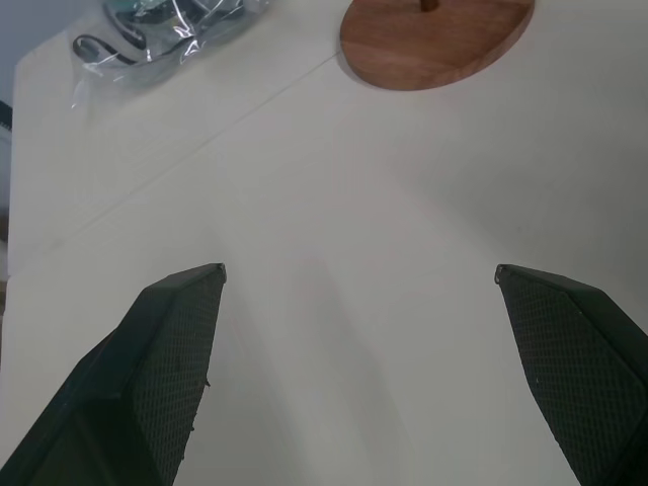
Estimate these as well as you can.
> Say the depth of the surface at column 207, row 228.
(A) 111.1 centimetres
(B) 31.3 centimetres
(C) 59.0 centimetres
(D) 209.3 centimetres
(B) 31.3 centimetres
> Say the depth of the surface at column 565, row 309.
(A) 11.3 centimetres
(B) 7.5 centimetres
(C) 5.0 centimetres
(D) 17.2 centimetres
(B) 7.5 centimetres
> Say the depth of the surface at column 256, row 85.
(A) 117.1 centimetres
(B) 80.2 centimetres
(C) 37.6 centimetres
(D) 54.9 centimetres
(C) 37.6 centimetres
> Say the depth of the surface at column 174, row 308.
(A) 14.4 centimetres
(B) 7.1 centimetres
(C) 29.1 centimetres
(B) 7.1 centimetres
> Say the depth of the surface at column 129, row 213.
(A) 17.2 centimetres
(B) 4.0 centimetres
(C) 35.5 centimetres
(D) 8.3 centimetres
(C) 35.5 centimetres
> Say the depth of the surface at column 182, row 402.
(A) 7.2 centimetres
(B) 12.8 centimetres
(A) 7.2 centimetres
